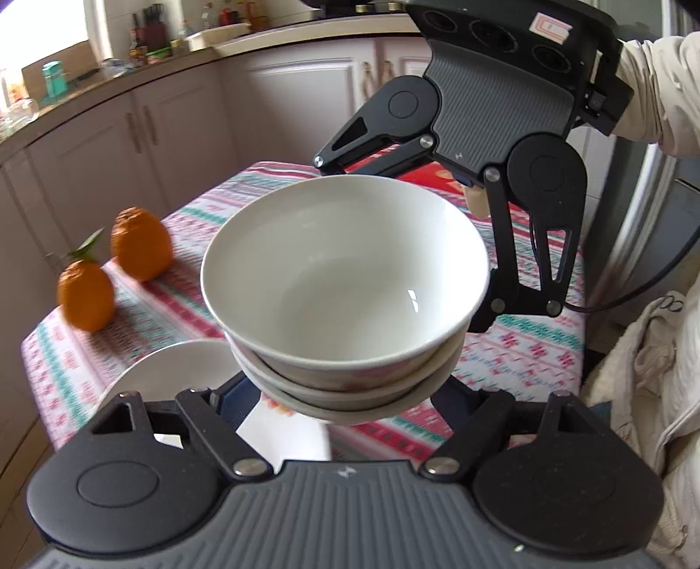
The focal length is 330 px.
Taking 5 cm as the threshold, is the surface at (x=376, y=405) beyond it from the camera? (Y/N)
Y
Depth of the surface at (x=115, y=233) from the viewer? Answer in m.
approximately 0.310 m
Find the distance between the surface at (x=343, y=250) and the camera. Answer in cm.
approximately 16.9 cm
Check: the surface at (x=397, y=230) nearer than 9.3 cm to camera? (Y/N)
N
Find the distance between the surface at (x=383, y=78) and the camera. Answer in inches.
approximately 29.8 in
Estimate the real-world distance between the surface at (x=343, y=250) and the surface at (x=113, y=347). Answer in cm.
approximately 28.9 cm
